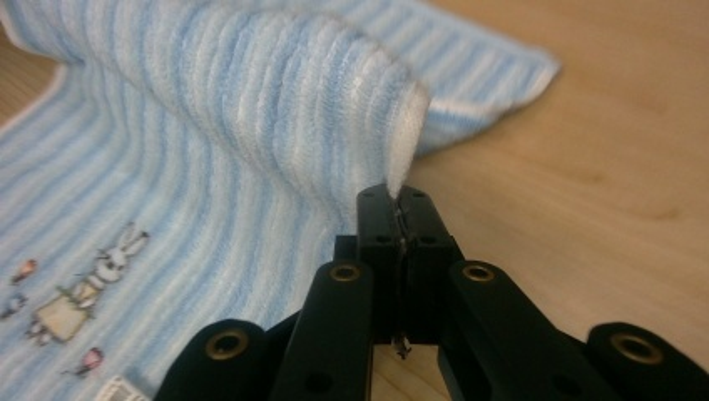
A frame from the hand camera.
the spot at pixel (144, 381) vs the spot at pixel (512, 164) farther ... spot at pixel (512, 164)
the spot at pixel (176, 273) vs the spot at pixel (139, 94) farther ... spot at pixel (139, 94)
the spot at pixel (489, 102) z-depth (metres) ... 0.196
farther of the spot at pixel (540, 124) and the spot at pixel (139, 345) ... spot at pixel (540, 124)
